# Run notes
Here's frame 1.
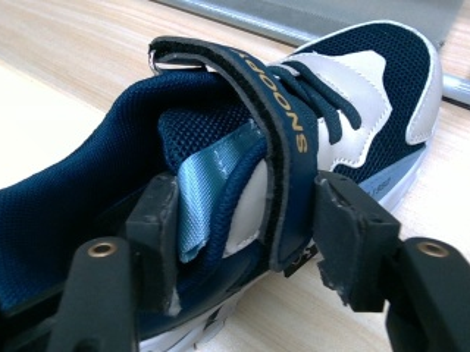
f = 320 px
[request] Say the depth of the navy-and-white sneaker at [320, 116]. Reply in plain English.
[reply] Estimated at 4.1 in.
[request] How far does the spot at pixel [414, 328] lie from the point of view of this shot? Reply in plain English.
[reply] Close to 2.5 in.
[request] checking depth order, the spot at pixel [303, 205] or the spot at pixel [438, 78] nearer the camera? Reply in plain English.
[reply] That's the spot at pixel [303, 205].
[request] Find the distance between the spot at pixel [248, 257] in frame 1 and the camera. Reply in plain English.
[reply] Roughly 3.6 in.
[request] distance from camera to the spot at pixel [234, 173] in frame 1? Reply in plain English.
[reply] Maybe 3.3 in.
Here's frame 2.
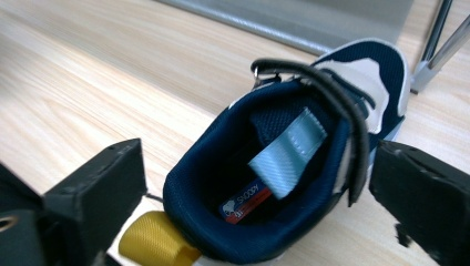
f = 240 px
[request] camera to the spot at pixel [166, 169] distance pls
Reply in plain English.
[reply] About 8.1 in.
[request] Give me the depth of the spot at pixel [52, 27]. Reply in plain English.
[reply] 11.8 in or so.
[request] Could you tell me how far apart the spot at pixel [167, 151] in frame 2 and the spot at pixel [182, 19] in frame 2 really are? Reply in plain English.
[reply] Straight line: 6.5 in.
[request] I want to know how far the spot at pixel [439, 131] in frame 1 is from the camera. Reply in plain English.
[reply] About 7.3 in.
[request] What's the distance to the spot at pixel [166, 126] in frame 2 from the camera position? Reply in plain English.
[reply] 8.8 in, roughly.
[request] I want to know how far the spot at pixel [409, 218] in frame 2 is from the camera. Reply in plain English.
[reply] Depth: 2.9 in.
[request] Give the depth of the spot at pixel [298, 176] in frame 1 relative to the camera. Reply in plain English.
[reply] The depth is 3.4 in.
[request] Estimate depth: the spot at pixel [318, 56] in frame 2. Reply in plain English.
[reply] It's 9.4 in away.
